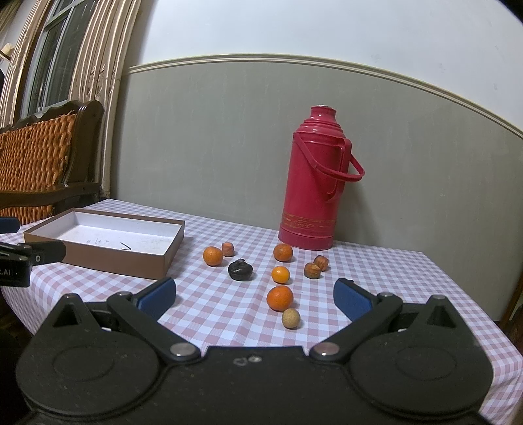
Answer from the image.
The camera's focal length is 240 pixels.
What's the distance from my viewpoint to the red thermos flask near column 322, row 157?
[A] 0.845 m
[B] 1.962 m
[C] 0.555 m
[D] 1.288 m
C

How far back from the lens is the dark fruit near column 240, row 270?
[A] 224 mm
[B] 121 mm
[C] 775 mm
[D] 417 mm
D

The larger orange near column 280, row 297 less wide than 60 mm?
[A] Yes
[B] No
A

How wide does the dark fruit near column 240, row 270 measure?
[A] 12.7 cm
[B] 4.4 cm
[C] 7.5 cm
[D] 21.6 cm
B

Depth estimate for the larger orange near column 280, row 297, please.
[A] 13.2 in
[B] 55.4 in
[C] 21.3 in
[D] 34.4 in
A

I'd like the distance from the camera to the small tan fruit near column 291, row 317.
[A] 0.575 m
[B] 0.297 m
B

